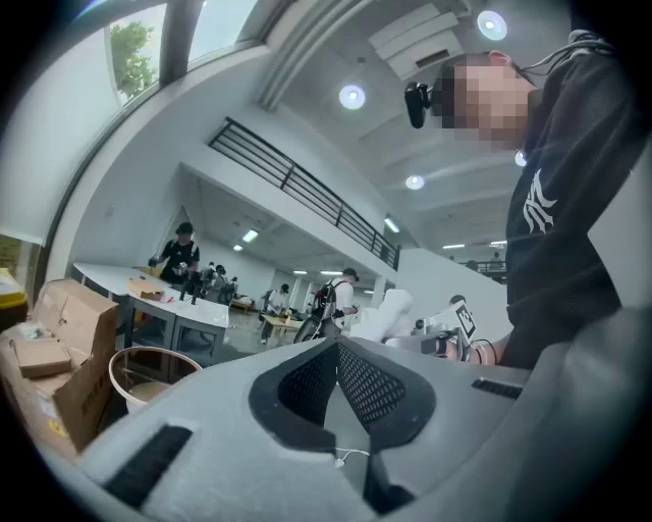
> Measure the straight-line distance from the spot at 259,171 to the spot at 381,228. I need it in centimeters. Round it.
Looks like 395 cm.
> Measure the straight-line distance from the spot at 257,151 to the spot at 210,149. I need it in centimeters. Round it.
Looks like 92 cm.
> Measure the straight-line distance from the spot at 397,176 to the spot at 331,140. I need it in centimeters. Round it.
Looks like 225 cm.
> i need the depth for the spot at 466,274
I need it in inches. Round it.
Roughly 133 in.
